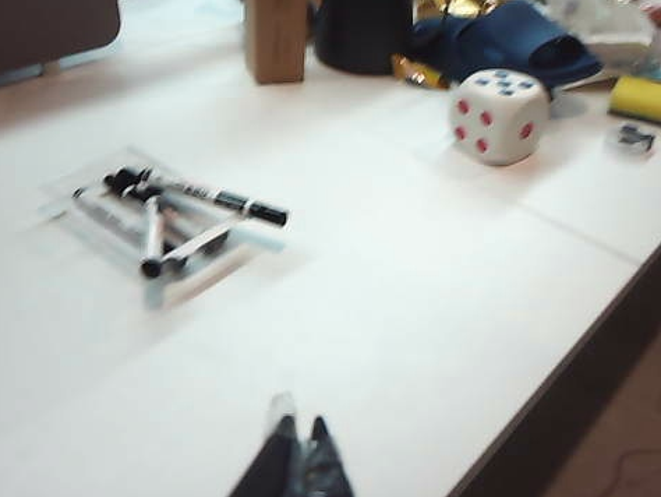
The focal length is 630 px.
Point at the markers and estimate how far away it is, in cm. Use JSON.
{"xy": [194, 191], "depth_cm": 55.6}
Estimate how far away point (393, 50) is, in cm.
87.8
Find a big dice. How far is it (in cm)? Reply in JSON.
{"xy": [499, 116], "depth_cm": 67.0}
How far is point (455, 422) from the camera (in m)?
0.43
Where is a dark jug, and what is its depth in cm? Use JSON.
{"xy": [367, 0], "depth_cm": 84.1}
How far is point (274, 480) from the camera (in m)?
0.08
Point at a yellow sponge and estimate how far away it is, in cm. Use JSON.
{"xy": [656, 102], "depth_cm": 80.2}
